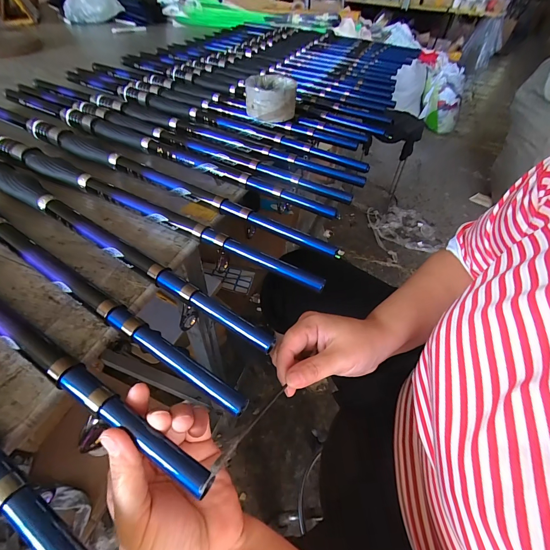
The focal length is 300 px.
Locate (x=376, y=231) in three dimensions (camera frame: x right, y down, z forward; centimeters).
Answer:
(54.1, -22.9, 158.2)

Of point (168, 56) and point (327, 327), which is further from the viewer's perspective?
point (168, 56)

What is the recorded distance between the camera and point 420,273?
353mm

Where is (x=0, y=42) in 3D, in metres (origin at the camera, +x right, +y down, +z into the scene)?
(-0.790, -0.670, 0.858)

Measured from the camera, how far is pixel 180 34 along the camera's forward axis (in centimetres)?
123.9

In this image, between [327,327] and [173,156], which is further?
[173,156]

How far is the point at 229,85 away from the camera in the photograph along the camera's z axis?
24.63 inches

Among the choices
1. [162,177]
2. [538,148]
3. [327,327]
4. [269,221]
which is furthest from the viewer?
[538,148]

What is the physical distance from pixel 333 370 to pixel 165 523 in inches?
5.91

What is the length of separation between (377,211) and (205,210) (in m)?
1.534

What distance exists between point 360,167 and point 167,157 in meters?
0.270

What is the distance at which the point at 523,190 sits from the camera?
260mm

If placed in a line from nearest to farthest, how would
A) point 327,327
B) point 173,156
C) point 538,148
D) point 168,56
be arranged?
point 327,327
point 173,156
point 168,56
point 538,148

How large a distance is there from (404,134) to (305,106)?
1.085 meters

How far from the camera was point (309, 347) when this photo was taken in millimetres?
276

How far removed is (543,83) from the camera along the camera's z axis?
158.7 centimetres

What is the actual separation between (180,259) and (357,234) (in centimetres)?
139.9

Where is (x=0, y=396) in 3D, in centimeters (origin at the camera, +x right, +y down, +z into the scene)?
(-18.5, 8.2, 20.1)

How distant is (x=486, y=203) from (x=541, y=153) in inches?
15.21

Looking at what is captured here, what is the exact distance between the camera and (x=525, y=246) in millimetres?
231

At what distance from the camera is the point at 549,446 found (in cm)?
16.6

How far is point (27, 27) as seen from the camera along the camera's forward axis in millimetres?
1027

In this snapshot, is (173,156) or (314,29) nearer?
(173,156)
